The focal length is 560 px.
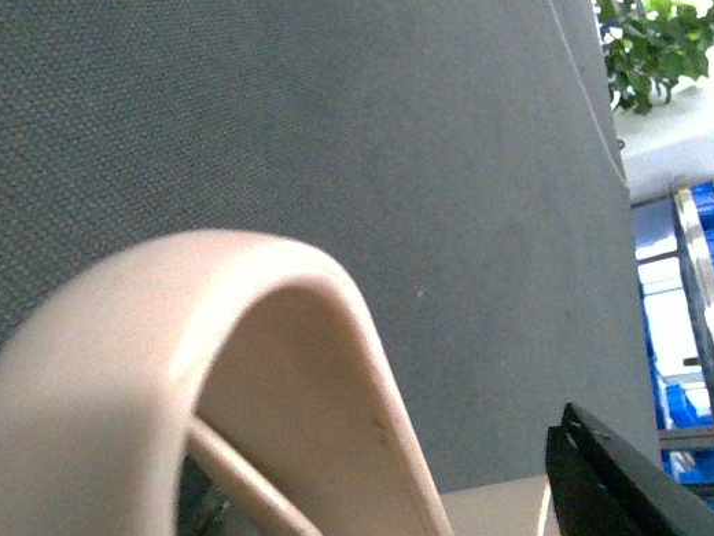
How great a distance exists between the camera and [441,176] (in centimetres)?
32.6

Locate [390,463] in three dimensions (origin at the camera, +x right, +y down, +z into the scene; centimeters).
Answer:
(0.5, 2.8, 7.7)

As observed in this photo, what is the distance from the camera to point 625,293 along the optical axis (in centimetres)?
75.7

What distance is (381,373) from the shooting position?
7.0 cm

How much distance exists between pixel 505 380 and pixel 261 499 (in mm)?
265

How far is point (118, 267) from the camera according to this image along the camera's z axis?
0.216 ft

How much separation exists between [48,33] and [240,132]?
0.199 feet

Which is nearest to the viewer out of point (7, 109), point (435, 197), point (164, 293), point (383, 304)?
point (164, 293)

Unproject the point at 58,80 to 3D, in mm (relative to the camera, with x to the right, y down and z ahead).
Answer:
(-68, -43, 128)

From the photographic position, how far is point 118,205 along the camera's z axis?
13.0 centimetres

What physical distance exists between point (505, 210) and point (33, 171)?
352 millimetres

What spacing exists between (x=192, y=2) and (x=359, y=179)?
0.098 m

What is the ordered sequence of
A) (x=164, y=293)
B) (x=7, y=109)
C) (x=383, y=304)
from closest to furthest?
(x=164, y=293), (x=7, y=109), (x=383, y=304)

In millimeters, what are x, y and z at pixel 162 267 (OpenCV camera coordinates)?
(-22, 0, 63)

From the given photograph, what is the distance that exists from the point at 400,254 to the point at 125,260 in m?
0.196

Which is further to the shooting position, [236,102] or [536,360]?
[536,360]

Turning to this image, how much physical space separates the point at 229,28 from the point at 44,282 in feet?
0.363

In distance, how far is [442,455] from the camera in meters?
0.237

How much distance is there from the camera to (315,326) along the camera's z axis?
66 millimetres

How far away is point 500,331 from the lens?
33.8cm

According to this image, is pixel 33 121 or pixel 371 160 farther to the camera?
pixel 371 160

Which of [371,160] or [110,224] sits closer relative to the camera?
[110,224]

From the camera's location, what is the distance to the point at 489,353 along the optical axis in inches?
12.29
